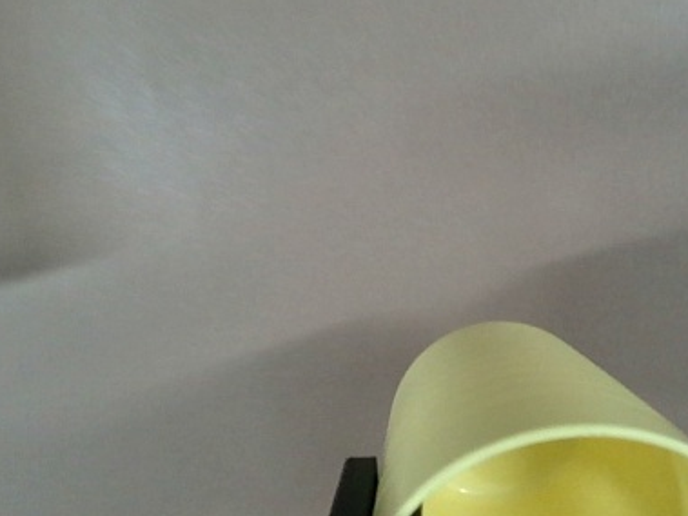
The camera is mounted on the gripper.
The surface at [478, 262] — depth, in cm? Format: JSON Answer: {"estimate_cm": 26.2}
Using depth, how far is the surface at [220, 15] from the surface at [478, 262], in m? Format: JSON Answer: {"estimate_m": 0.128}
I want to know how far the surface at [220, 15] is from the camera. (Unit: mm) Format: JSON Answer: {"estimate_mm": 254}
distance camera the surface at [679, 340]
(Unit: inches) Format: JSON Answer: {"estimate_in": 10.2}
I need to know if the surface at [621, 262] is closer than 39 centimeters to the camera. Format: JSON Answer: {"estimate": true}
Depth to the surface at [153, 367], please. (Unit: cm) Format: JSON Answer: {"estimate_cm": 28.5}
